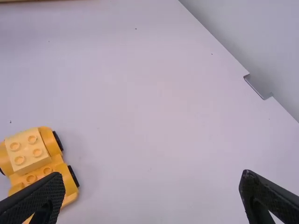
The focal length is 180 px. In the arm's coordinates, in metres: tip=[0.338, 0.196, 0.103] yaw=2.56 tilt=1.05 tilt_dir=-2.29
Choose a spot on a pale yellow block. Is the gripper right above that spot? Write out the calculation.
Pale yellow block: at (26, 149)
Going straight down, the gripper lands at: (123, 209)
Offset right in the picture ≈ -0.106 m
Offset up in the picture ≈ 0.048 m
Picture right, in the arm's axes = (cos(yaw), sin(yaw)) = (cos(2.56), sin(2.56)) = (-0.836, 0.549)
Picture up, in the arm's axes = (-sin(yaw), cos(yaw)) = (-0.549, -0.836)
Move = offset right × picture right + offset up × picture up = -0.106 × (-0.836, 0.549) + 0.048 × (-0.549, -0.836) = (0.062, -0.098) m
Goal = tip + move = (0.338, 0.196) + (0.062, -0.098) = (0.400, 0.098) m
Distance to move = √(0.062² + (-0.098)²) = 0.116 m
Lined up (within 0.02 m)? 0.116 ≥ 0.02, so no
